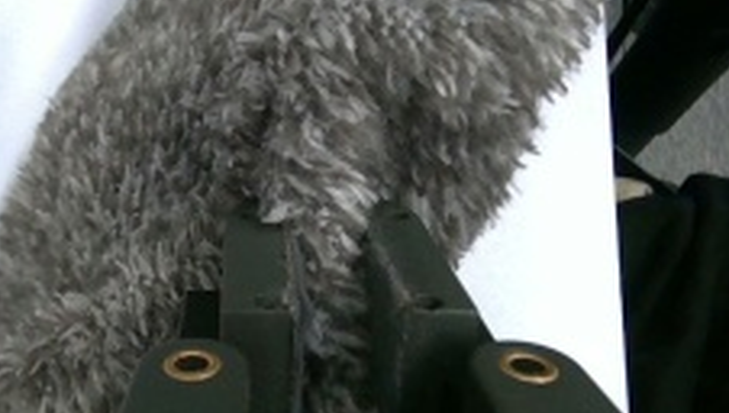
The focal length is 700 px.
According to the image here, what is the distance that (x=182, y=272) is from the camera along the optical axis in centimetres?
9.8

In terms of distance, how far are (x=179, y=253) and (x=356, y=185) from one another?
28 mm

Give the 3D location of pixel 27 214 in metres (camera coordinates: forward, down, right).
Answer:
(0.116, 0.001, -0.060)

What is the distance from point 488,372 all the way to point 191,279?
0.146 ft

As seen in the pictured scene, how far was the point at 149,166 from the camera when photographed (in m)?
0.107

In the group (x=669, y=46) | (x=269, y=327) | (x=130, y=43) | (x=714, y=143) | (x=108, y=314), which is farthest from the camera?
(x=714, y=143)

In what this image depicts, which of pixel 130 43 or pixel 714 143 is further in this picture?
pixel 714 143

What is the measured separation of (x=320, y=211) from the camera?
93mm

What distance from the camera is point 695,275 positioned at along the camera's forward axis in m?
0.332

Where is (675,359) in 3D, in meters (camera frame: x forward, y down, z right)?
(0.302, 0.062, 0.123)

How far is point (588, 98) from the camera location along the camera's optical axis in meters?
0.260

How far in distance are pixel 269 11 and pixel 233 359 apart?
5.6 centimetres

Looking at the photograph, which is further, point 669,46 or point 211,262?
point 669,46

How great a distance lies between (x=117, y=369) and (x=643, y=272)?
295mm

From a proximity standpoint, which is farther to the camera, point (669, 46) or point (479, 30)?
point (669, 46)

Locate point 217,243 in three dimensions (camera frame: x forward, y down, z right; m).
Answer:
(0.098, 0.005, -0.021)

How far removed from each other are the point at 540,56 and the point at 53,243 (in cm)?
8.2

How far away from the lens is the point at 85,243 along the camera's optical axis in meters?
0.109

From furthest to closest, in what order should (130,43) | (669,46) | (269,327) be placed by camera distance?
(669,46) → (130,43) → (269,327)

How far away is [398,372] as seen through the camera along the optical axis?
0.079m

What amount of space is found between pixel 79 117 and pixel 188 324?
50 mm

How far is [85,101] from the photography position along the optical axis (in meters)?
0.115

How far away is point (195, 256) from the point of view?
0.098 meters
